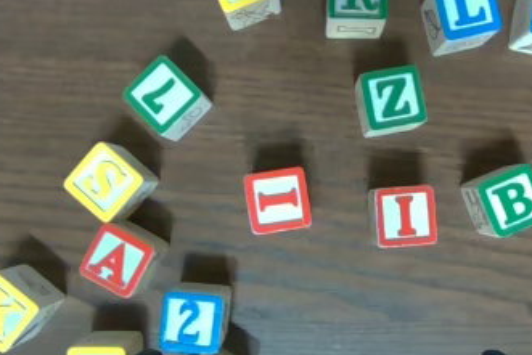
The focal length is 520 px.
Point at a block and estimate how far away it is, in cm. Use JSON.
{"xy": [7, 314], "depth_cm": 25.9}
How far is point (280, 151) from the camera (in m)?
0.292
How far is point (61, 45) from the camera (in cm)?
28.9
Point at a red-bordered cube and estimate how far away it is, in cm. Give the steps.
Location: (274, 188)
Edge pixels: (272, 170), (282, 230)
Apparent size = √((282 − 272)² + (230 − 170)²) = 61 px
Actual size ≈ 3.1 cm
Distance = focal length × actual size ÷ apparent size = 520 × 3.1 ÷ 61 = 26.4 cm
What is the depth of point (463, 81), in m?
0.294
